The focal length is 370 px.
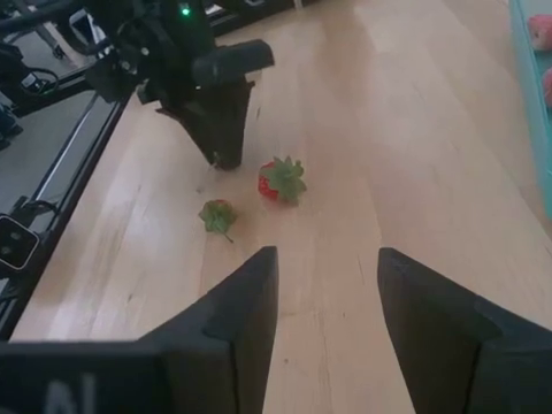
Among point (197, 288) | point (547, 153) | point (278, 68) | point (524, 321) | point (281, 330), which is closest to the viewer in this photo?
point (524, 321)

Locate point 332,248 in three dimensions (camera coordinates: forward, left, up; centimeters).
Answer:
(26.0, -4.0, -2.9)

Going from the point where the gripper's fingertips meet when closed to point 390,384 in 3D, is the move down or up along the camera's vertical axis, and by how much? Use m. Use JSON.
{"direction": "down", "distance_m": 0.074}

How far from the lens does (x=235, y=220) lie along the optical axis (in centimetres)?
31.7

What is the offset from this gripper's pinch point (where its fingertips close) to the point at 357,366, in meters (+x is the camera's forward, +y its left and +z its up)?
(0.094, -0.028, -0.069)

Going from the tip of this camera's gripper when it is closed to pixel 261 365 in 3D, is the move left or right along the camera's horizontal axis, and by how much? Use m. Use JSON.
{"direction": "left", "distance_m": 0.020}

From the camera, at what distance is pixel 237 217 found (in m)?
0.319

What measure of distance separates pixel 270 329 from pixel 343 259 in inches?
6.64

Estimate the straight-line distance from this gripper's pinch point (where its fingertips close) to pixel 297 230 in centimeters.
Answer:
17.4

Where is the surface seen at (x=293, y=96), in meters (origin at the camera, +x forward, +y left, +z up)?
(0.415, -0.020, 0.124)

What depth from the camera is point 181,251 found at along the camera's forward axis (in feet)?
1.044

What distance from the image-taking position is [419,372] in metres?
0.078

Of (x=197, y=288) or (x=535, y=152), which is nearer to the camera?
(x=535, y=152)

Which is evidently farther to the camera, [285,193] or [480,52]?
[480,52]

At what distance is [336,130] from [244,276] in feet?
0.927

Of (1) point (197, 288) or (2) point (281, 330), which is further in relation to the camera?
(1) point (197, 288)

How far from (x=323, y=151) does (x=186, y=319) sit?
11.11 inches

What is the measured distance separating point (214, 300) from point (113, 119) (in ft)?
1.836

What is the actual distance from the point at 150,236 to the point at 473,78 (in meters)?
0.323

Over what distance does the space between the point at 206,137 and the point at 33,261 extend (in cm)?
21.1

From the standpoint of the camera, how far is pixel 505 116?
0.908 feet

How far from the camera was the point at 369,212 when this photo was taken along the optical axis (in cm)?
26.7

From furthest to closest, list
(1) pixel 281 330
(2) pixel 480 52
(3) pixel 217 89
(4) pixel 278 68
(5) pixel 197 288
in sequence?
(4) pixel 278 68 → (2) pixel 480 52 → (3) pixel 217 89 → (5) pixel 197 288 → (1) pixel 281 330

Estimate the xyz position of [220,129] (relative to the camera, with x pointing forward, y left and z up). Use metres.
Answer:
(0.333, 0.049, 0.069)

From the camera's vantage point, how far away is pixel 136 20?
28.1cm

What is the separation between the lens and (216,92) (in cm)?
31.2

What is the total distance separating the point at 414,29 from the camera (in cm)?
41.1
